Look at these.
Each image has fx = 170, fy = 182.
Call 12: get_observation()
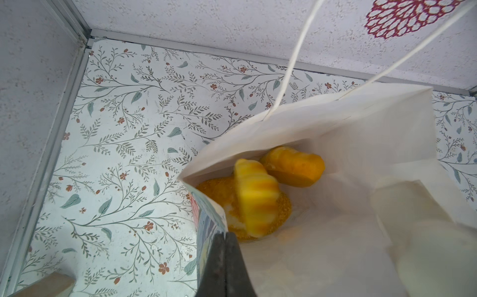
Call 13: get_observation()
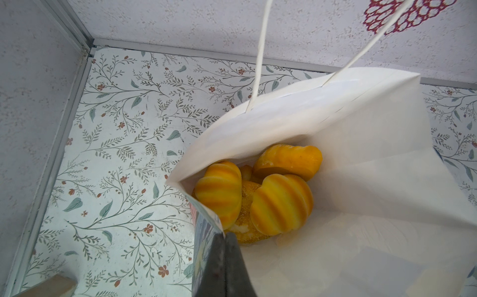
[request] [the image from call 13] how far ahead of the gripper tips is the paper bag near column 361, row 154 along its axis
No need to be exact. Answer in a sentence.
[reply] The axial distance from the jaws to the paper bag near column 361, row 154 is 3 inches.
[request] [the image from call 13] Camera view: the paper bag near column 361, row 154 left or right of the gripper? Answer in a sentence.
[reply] To center on the paper bag near column 361, row 154, the arm must translate right.
